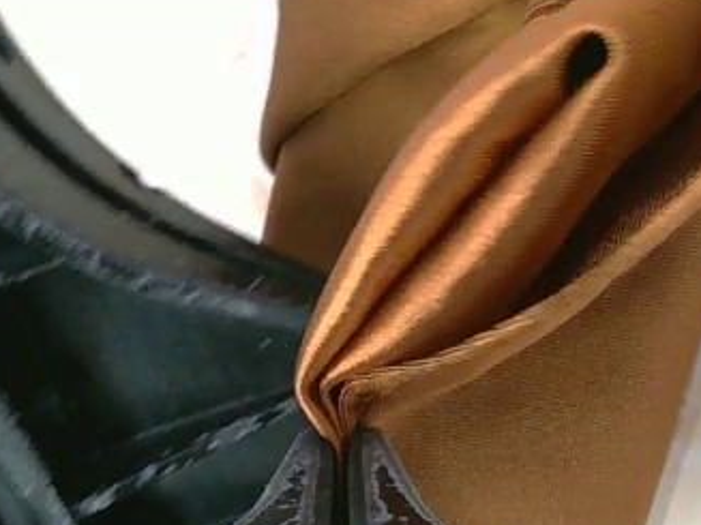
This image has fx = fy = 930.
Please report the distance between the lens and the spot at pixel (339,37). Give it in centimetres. approx. 18.0 centimetres
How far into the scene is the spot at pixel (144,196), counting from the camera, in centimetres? approx. 16.3 centimetres
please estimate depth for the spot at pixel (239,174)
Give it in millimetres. approx. 240 millimetres
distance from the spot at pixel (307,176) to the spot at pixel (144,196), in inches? approx. 1.7 inches
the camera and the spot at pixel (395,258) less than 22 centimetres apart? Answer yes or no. yes
